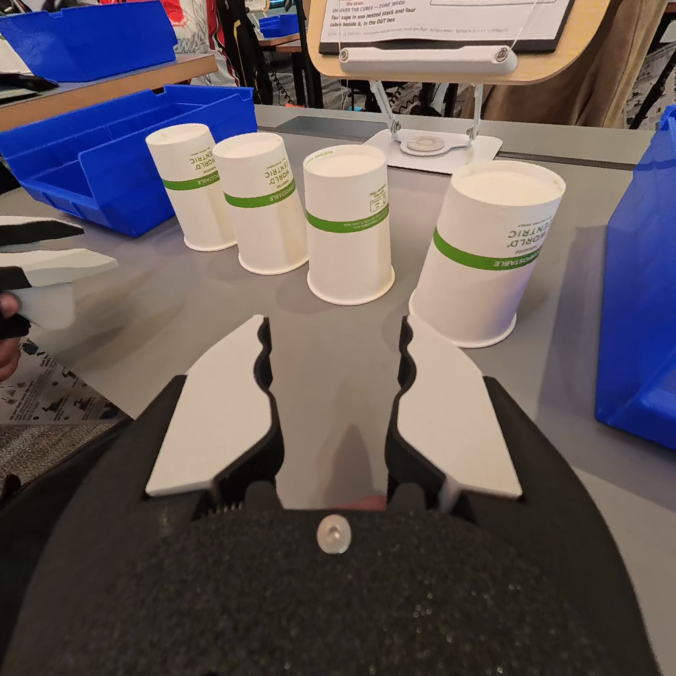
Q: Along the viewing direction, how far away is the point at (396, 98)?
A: 84.7 inches, roughly.
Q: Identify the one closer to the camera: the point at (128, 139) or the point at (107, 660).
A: The point at (107, 660) is nearer the lens.
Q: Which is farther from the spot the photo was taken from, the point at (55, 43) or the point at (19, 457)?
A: The point at (19, 457), by depth.
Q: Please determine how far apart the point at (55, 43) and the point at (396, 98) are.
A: Straight line: 88.3 inches.
